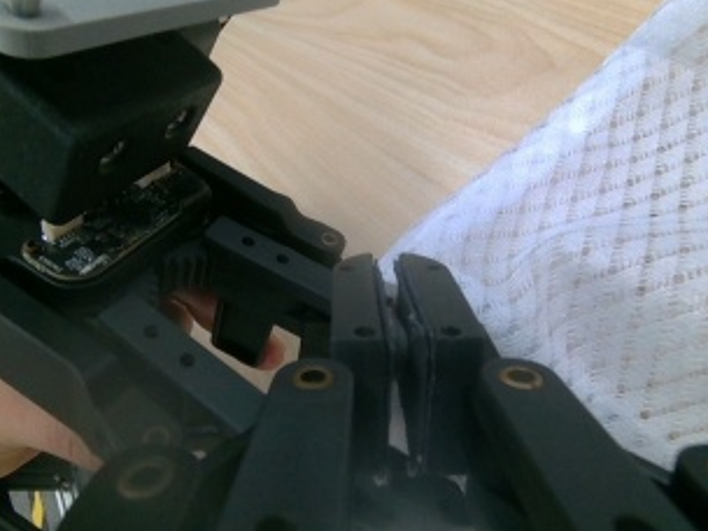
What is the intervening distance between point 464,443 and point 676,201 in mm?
110

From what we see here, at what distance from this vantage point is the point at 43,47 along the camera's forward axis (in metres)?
0.066

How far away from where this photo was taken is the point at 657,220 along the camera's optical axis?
0.154m

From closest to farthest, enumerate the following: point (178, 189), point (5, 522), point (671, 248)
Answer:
1. point (178, 189)
2. point (671, 248)
3. point (5, 522)

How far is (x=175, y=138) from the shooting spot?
0.099 meters

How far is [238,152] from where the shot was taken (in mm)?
296

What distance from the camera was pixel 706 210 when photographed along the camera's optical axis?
147 mm

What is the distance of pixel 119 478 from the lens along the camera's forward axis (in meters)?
0.065

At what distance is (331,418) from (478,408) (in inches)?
0.96

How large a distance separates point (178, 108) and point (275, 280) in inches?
1.50

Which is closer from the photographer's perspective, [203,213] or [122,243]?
[122,243]

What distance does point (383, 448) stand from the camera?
0.093 metres

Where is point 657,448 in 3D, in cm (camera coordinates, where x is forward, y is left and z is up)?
(13.6, -8.1, -4.9)

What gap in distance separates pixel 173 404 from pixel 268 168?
0.213 meters

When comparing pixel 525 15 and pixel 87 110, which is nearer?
pixel 87 110

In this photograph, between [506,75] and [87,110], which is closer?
[87,110]

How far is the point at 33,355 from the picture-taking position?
0.076 meters

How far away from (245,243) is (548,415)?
0.234 feet

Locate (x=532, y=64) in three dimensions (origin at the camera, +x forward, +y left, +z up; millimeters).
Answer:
(203, -71, 81)

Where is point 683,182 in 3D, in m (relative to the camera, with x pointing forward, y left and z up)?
(0.152, -0.098, 0.025)

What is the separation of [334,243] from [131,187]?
0.060 meters

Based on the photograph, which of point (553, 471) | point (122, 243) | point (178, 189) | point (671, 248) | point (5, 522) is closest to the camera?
point (553, 471)

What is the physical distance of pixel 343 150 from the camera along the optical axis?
24.7 cm
